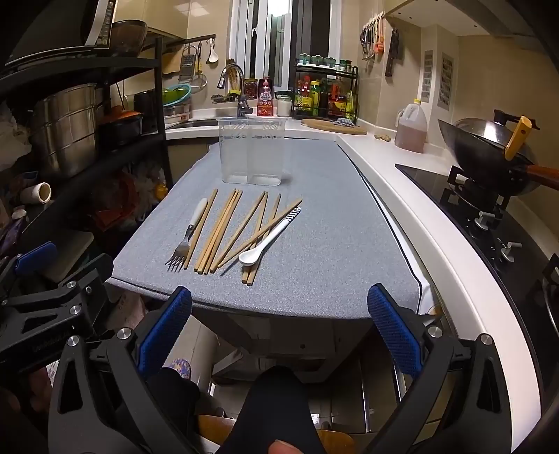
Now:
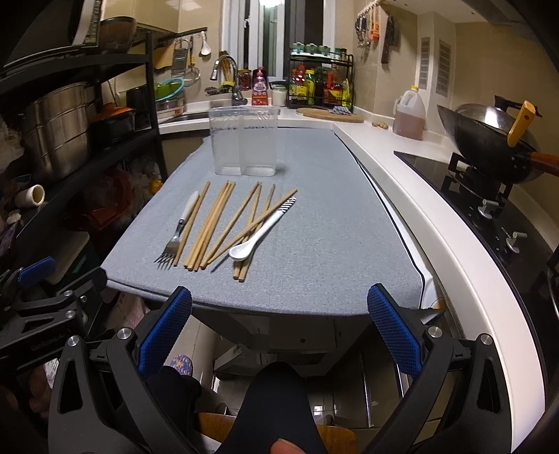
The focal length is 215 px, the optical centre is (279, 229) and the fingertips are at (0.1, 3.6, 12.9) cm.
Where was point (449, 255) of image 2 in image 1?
[445, 264]
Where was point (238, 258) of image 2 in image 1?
[247, 263]
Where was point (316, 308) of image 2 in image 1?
[319, 311]
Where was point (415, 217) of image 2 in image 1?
[413, 227]
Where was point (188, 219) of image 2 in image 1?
[197, 224]
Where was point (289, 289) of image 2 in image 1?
[294, 293]
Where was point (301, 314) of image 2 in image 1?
[306, 317]
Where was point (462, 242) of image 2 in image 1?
[458, 251]
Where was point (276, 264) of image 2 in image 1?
[282, 269]
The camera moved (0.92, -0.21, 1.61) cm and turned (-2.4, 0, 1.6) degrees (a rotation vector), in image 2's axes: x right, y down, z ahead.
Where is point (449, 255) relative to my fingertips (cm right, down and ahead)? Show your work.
In image 1: (445, 264)
Lens distortion: too large to triangulate
Depth: about 20.2 cm
Right of the camera: about 21.0 cm
Down from the camera: about 3.3 cm
From the fingertips = (right, down, depth) - fingertips = (21.0, 3.3, 20.2) - (0.1, 3.6, 12.9) = (20.9, -0.3, 7.3) cm
Between the fingers? no
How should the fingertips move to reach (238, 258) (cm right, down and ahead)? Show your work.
In image 1: (247, 263)
Lens distortion: small
Without the rotation = (247, 263) rotated by (2.4, 0, -1.6) degrees = (248, 255)
Parallax in x = 248 - 238 = 10 px
Pixels from centre = 248 - 279 = -31 px
Depth = (focal length * move right - pixels from centre * move ahead) / parallax = (215 * 0.92 - (-31) * 1.61) / 10 = (197.8 - (-49.91)) / 10 = 247.71 / 10 = 24.8 cm
Right of the camera = (x - centre x) * depth / focal length = (238 - 279) * 24.8 / 215 = -4.7 cm
Down from the camera = (y - centre y) * depth / focal length = (258 - 229) * 24.8 / 215 = 3.3 cm
From the fingertips = (right, down, depth) - fingertips = (-4.7, 3.3, 24.8) - (0.1, 3.6, 12.9) = (-4.8, -0.3, 11.9) cm
Between the fingers? no
